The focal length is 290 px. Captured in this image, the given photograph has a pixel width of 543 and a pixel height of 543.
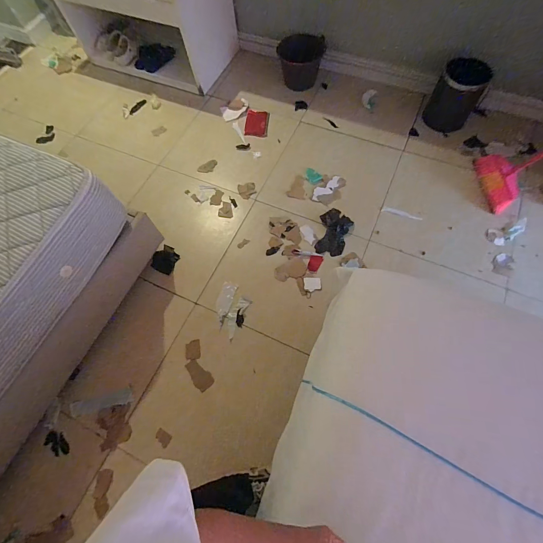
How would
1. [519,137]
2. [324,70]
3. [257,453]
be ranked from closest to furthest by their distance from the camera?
[257,453], [519,137], [324,70]

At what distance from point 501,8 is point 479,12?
0.202 feet

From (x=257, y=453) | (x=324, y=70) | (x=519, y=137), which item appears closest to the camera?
(x=257, y=453)

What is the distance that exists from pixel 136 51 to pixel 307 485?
1.699 meters

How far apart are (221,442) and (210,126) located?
1.271 meters

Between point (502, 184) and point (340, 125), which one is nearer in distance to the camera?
point (502, 184)

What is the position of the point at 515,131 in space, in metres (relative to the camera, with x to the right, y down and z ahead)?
(0.842, -0.481, 1.008)

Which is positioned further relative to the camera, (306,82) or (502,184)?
(306,82)

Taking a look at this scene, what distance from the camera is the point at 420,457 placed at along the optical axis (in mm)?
520

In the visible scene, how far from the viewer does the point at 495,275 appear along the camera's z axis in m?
0.994

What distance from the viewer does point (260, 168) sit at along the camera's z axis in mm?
1272

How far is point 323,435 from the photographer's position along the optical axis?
562mm

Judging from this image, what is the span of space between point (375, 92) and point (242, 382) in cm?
127.5

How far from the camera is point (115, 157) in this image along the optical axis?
127.1cm

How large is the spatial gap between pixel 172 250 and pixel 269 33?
1.003 meters

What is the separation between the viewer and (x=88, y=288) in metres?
0.894

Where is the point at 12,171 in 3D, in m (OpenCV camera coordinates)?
(-0.677, -0.262, 0.764)

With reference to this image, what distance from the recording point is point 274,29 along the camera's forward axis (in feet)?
4.007

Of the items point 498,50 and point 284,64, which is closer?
point 498,50

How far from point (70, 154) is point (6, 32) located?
59.4 centimetres

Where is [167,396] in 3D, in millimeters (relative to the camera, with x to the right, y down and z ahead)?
(-351, 422, 984)

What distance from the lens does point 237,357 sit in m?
1.047

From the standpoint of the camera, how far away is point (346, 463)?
536 mm
